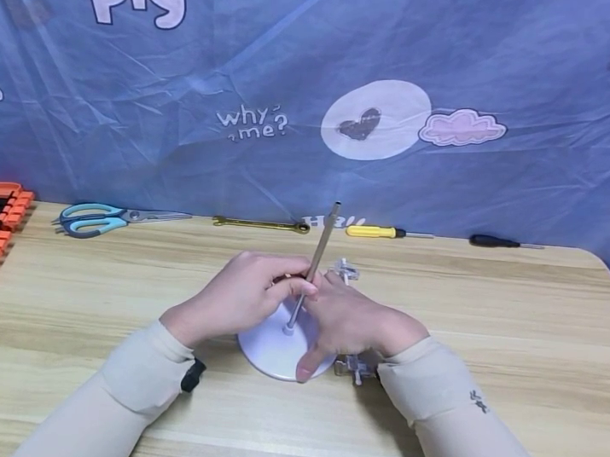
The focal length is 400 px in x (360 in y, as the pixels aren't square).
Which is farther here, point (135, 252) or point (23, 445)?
point (135, 252)

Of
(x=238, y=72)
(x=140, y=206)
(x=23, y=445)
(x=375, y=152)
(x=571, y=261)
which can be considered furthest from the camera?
(x=571, y=261)

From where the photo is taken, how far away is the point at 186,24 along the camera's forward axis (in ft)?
1.245

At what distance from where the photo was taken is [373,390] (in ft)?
1.610

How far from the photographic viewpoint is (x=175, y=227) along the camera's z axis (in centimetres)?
60.9

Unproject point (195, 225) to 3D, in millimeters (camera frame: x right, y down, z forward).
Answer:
(-175, -4, 621)

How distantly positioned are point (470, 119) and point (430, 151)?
61 millimetres

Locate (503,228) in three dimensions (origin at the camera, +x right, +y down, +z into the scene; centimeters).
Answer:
(29.2, -0.2, 66.8)

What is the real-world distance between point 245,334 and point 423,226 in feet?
1.114

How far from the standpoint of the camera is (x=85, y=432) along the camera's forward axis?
0.301 meters

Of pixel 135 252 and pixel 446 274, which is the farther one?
pixel 446 274

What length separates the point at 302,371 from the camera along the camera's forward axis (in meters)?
0.479

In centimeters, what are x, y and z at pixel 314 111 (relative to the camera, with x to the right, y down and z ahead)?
(1.0, -15.5, 47.4)

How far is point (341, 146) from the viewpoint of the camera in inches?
21.01

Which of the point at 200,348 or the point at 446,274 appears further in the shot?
the point at 446,274

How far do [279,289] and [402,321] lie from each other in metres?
0.129

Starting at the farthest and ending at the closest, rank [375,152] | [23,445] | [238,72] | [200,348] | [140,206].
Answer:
[140,206]
[375,152]
[200,348]
[238,72]
[23,445]

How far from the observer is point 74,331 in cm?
46.4

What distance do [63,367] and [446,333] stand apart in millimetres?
476

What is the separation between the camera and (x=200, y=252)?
23.46 inches

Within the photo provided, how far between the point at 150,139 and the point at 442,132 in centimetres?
36.9

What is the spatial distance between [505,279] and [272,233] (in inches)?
13.45

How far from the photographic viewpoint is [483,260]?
66.7cm
